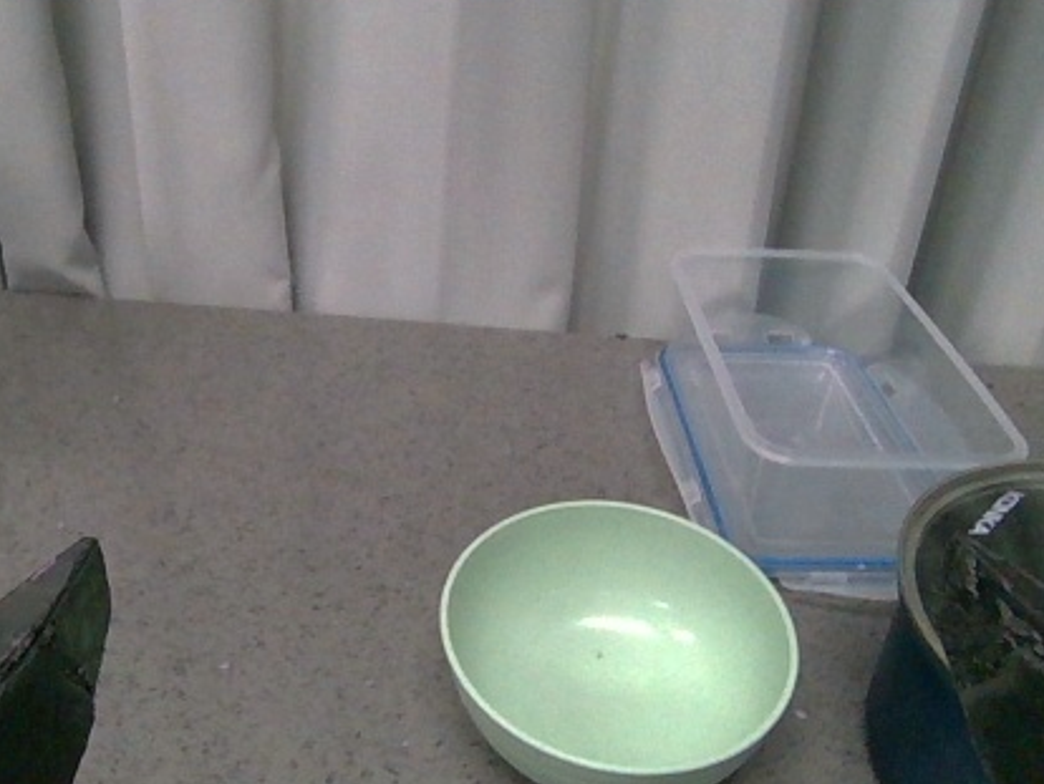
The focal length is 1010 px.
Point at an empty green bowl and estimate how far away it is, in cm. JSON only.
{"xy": [621, 651], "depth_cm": 43.2}
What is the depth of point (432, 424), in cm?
59.5
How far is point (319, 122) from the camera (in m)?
0.63
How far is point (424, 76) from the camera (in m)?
0.60
